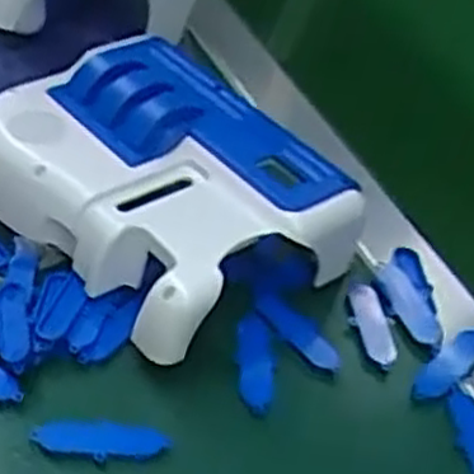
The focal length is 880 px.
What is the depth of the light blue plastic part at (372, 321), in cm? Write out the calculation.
Opposite edges: (353, 285), (391, 366)
Physical size: about 4.4 cm
Size in the image = sqrt((391 - 353)^2 + (366 - 285)^2) = 89 px
Distance from the camera = focal length * physical size / size in the image = 880 * 4.4 / 89 = 43.5 cm
